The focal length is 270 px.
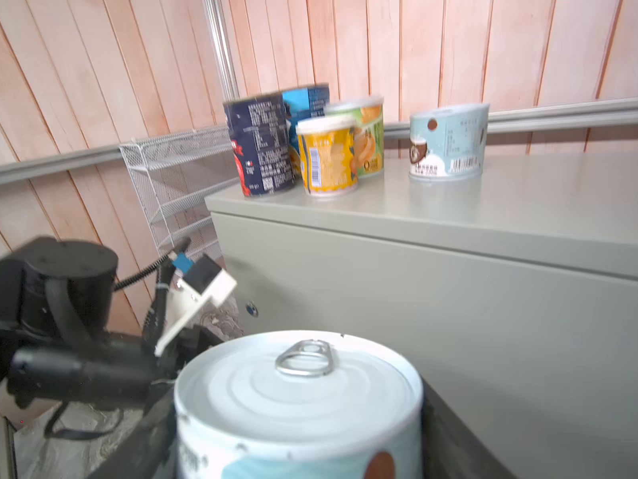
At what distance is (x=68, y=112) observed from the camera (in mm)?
505

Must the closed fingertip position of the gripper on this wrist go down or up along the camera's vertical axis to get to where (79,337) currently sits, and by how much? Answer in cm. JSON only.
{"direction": "down", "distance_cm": 2.2}

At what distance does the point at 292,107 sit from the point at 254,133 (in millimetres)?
79

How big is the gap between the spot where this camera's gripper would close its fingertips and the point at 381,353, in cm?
3.3

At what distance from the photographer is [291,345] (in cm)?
10.5

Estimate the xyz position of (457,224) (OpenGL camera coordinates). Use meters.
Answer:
(0.098, 0.011, -0.202)

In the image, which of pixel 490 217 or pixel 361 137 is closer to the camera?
pixel 490 217

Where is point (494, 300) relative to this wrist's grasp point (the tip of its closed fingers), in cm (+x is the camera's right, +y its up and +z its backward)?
(13.6, 0.7, -11.3)

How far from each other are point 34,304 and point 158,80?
2.108ft

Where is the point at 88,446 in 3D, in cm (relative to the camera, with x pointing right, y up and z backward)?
(-40.1, -33.7, -43.4)

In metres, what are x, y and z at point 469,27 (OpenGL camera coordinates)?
(0.245, 0.328, -0.460)

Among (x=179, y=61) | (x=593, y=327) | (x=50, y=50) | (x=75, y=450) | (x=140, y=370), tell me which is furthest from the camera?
(x=179, y=61)

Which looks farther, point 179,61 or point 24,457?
point 179,61

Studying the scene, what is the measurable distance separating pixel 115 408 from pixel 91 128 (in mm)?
585

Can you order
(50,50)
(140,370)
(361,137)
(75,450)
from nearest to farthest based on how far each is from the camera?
(140,370)
(361,137)
(75,450)
(50,50)

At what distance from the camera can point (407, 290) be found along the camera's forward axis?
9.70 inches

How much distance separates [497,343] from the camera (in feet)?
0.722

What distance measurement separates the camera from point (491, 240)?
0.193m

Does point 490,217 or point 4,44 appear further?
point 4,44

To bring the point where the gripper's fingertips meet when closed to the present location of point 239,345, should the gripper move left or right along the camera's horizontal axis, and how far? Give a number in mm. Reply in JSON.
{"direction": "left", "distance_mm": 20}

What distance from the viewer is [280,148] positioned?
31.4 centimetres

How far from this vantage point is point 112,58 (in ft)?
1.796

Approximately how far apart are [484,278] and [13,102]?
77.6 centimetres

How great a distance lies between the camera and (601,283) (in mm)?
170

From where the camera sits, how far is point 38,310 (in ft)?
0.586

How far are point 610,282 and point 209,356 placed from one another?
0.217 m

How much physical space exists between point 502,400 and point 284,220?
9.75 inches
